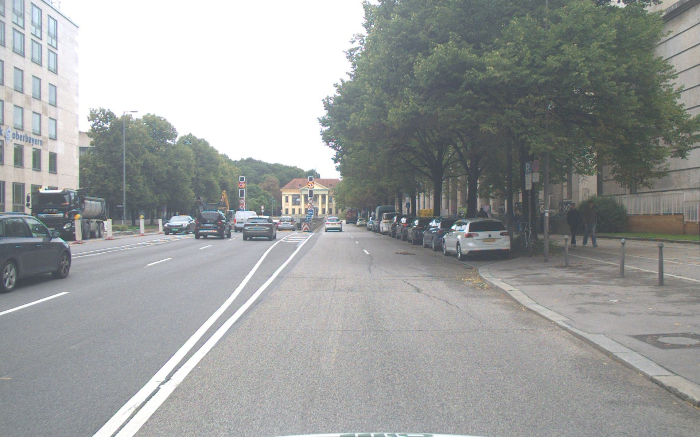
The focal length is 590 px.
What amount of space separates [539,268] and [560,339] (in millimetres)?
8785

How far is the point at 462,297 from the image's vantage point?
11165 millimetres

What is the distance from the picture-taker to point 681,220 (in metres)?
30.8

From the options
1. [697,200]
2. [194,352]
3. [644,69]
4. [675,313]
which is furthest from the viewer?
[697,200]

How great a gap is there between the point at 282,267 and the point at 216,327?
9.31 m

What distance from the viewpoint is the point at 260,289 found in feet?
39.5

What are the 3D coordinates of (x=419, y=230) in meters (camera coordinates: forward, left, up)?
(32.37, -3.50, -0.82)

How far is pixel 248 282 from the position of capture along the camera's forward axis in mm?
13280

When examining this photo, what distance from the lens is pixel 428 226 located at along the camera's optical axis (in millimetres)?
29611

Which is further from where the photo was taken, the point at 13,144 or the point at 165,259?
the point at 13,144

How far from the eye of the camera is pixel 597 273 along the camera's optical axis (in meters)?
14.0

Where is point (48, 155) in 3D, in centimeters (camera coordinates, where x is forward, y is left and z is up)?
(5384, 2813, 520)

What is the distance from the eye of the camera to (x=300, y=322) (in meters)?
8.43

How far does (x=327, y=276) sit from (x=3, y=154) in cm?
4231

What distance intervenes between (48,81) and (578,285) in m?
55.0

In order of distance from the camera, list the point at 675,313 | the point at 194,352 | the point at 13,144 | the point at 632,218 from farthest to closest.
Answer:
the point at 13,144 → the point at 632,218 → the point at 675,313 → the point at 194,352

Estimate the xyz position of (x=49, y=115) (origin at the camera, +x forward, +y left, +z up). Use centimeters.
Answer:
(5405, 2816, 867)

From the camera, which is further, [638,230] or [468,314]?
[638,230]

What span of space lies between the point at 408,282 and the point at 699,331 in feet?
23.4

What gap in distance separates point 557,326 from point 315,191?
6145 cm

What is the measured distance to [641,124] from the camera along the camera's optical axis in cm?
1917

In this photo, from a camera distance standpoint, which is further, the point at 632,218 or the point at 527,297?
the point at 632,218

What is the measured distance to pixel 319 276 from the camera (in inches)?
577
